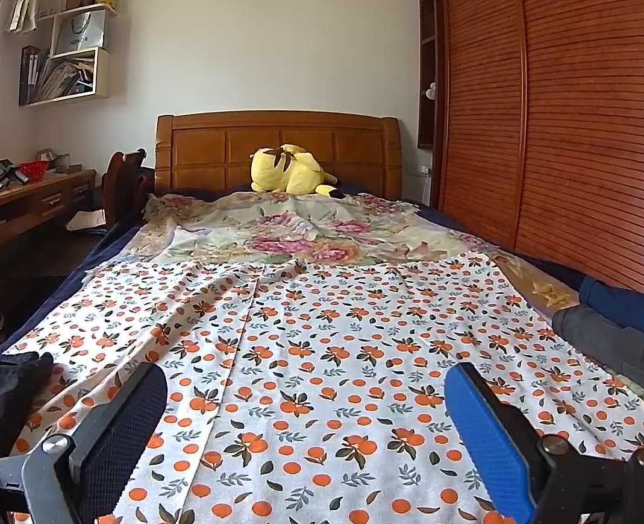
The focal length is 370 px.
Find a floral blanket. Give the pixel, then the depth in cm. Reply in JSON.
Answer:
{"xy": [302, 231], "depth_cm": 140.0}

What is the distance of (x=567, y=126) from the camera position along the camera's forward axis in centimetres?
95.0

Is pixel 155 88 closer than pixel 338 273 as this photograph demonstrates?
No

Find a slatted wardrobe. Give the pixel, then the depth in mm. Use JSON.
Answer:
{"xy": [555, 105], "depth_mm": 990}

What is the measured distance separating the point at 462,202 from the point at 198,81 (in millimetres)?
1499

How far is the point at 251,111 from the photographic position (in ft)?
6.149

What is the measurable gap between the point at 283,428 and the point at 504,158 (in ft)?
4.435

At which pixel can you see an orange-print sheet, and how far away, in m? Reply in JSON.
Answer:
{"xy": [314, 346], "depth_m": 0.649}

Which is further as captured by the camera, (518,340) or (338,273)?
(338,273)

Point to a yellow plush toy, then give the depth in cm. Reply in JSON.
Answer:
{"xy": [293, 168], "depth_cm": 184.5}

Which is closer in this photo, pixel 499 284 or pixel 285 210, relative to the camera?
pixel 499 284

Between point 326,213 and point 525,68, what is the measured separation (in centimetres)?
106.6

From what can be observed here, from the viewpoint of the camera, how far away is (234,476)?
347mm

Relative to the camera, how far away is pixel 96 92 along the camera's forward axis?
4.857 feet

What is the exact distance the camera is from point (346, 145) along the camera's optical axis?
2030mm

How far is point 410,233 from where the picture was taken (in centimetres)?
133.6

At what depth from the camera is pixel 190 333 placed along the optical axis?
656 millimetres

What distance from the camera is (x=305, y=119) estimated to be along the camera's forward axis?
1.956m

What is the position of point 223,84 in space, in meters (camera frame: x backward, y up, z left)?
(-1.791, 0.959, 0.519)

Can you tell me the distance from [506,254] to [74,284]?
4.084 feet

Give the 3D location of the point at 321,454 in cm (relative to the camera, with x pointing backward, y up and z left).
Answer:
(-39.5, -22.6, -0.1)
